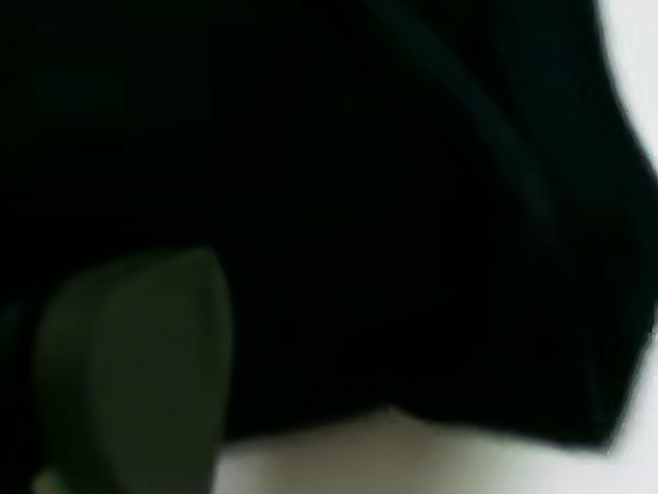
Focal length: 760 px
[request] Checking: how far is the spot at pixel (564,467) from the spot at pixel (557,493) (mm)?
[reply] Around 6 mm.
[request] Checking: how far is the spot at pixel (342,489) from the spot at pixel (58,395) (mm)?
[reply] Around 90 mm.
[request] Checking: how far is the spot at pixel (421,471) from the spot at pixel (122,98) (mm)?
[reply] Around 88 mm.
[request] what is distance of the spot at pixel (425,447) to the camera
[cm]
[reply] Around 15.2 cm.
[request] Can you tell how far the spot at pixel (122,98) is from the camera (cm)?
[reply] Around 12.3 cm.
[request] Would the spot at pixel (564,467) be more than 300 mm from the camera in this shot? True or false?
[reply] False.
